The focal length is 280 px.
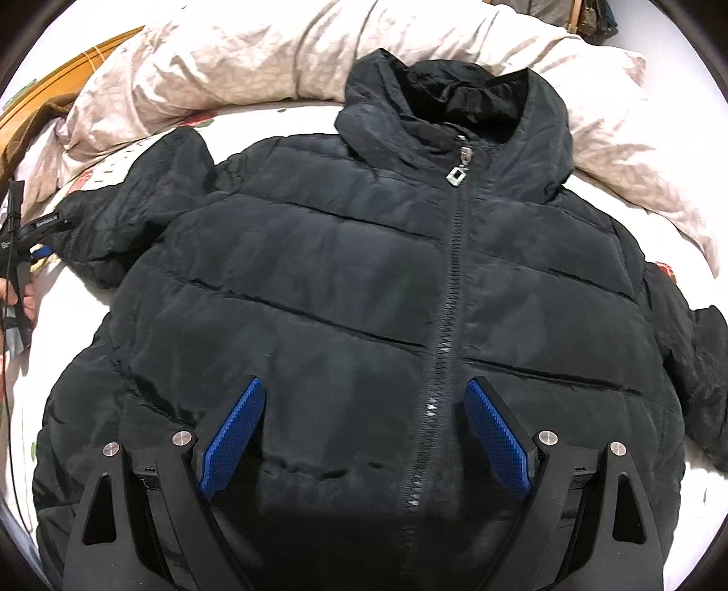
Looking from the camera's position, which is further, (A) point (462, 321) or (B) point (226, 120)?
(B) point (226, 120)

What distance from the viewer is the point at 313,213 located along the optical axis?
175mm

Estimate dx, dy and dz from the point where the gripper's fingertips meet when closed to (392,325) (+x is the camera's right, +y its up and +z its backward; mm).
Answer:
(14, 26, -15)

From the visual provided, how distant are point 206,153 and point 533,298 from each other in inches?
10.93

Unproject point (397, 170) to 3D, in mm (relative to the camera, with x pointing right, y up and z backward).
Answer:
(29, 111, -211)

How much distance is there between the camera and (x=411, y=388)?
0.416 ft

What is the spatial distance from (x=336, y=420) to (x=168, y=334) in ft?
0.35

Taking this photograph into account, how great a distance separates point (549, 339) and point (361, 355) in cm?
11.1

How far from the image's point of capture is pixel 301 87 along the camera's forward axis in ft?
1.25

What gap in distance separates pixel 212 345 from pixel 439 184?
19.9cm

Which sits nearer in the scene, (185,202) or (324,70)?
(185,202)

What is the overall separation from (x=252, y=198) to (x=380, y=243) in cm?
9.6

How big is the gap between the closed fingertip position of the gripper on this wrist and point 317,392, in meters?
0.02

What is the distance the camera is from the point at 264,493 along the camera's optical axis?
0.10m

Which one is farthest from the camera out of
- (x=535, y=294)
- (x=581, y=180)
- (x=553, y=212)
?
(x=581, y=180)

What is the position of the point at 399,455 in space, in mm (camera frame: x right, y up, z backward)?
(16, -66, -111)

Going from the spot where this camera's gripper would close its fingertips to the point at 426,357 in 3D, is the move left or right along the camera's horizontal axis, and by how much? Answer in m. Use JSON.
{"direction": "right", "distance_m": 0.031}

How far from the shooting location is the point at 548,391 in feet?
0.40

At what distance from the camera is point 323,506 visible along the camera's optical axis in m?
0.10

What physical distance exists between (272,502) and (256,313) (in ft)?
0.31

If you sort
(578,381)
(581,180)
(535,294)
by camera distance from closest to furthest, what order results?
(578,381) → (535,294) → (581,180)

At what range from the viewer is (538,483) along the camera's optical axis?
0.170 feet

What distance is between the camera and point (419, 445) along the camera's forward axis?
4.46 inches

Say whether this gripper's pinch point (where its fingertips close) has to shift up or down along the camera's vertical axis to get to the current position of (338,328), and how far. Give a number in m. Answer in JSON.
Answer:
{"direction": "up", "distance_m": 0.025}

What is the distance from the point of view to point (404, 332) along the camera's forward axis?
0.466 feet

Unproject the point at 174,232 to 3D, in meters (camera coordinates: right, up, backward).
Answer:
(-0.126, 0.048, -0.152)

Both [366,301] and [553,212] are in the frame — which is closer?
[366,301]
